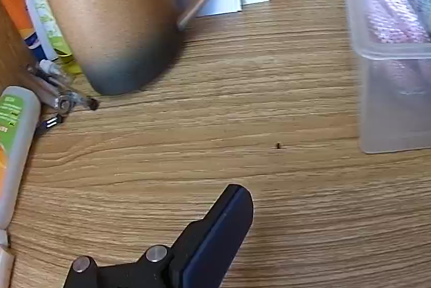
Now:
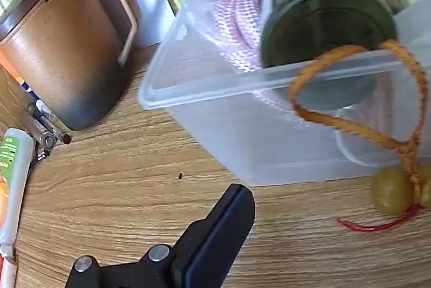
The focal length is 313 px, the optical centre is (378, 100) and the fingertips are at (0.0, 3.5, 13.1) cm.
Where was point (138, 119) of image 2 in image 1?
[204, 88]
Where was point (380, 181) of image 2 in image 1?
out of view
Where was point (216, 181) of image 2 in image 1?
[326, 150]
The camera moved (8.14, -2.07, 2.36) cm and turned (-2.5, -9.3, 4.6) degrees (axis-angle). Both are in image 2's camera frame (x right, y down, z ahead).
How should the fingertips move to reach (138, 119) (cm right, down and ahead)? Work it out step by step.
Match in image 1: (204, 88)
Lens distortion: too large to triangulate
Depth by eye ≈ 16.6 cm
Right of the camera ≈ -16.2 cm
Down from the camera ≈ 1.3 cm
Offset = (right, down, depth) - fingertips = (-16.2, 1.3, 16.6) - (0.0, 3.5, 13.1) = (-16.2, -2.2, 3.5) cm
If I closed now, would that point be between the fingertips? no
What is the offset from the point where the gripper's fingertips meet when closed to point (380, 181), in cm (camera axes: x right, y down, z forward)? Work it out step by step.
Match in image 1: out of view, so can't triangulate
Depth by eye ≈ 11.7 cm
Right of the camera = (x - centre x) · depth / focal length = (380 - 378) · 11.7 / 313 = 0.1 cm
Down from the camera = (y - centre y) · depth / focal length = (181 - 100) · 11.7 / 313 = 3.0 cm
Offset = (right, down, depth) - fingertips = (0.1, 3.0, 11.7) - (0.0, 3.5, 13.1) = (0.1, -0.5, -1.4) cm
If I closed now, would that point be between the fingertips? yes
